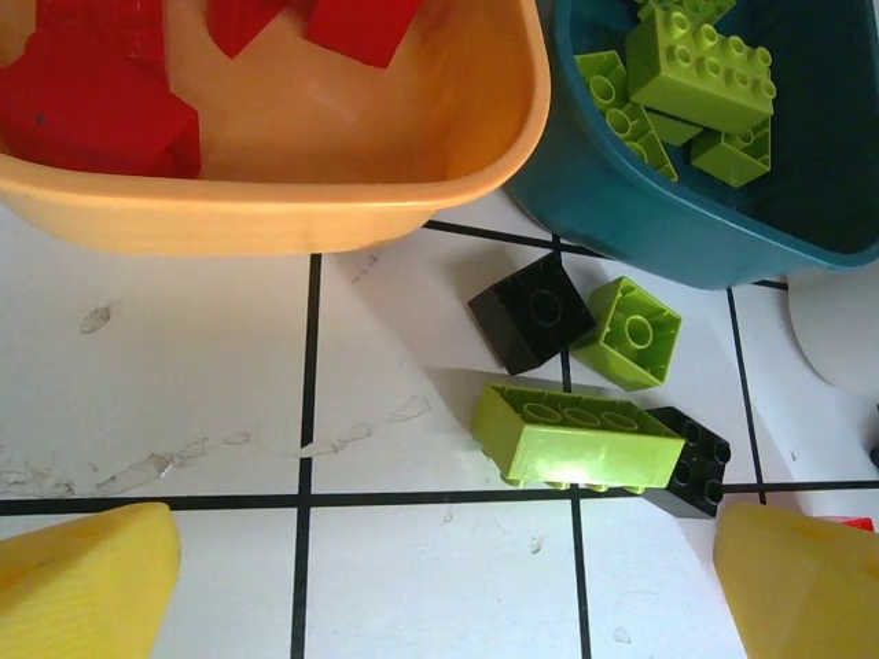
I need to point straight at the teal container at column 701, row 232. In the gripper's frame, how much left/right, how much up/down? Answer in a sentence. The gripper should go 3.5 inches to the right and 0.8 inches up.
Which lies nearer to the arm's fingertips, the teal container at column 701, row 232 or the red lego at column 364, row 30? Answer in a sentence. The teal container, it's closer.
